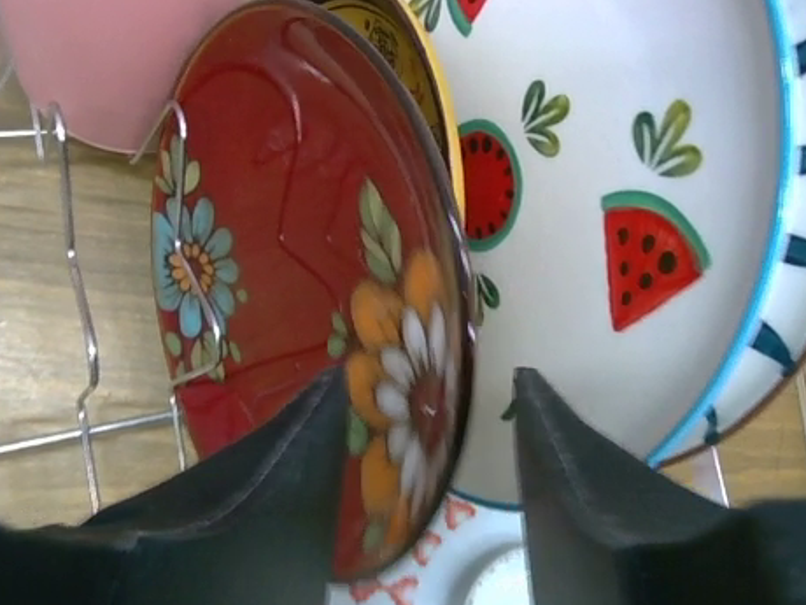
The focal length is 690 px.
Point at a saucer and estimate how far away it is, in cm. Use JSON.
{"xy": [323, 248], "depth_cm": 17.8}
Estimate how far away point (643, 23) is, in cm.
16.7
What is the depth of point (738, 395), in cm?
18.1
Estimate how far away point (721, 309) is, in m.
0.153
